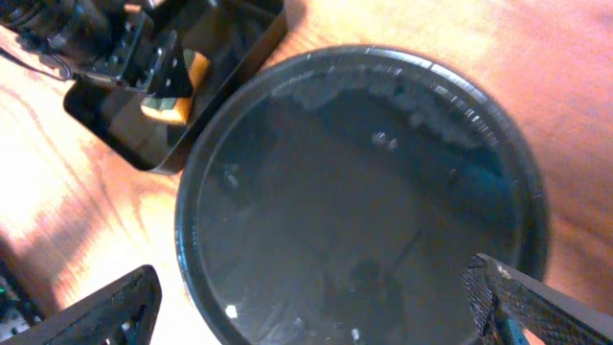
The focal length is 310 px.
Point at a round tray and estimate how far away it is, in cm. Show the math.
Position in the image: (360, 178)
Edge pixels: (179, 195), (543, 195)
Size in the image = 543 - 179 = 364 px
Real size: about 37.0 cm
Distance from the camera = focal length * real size / size in the image = 310 * 37.0 / 364 = 31.5 cm
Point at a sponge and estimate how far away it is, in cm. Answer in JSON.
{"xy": [165, 109], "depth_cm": 37.1}
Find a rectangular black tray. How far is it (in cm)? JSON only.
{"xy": [231, 29], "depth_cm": 43.6}
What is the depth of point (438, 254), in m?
0.29
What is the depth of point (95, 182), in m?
0.41
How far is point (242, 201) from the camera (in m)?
0.35
